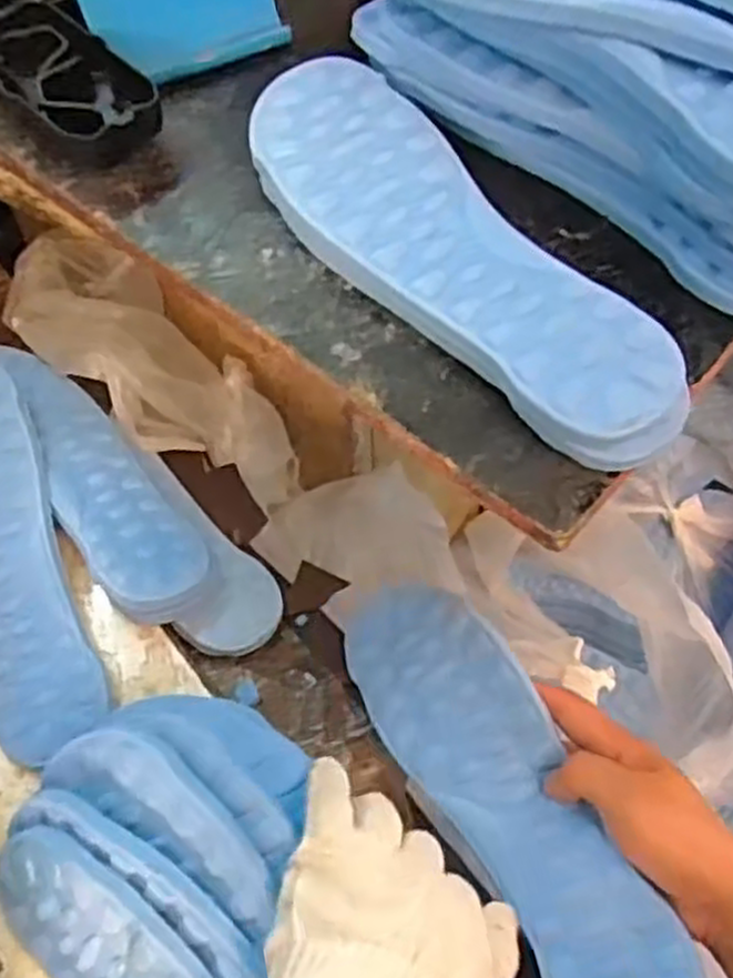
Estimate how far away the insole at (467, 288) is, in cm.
37.1
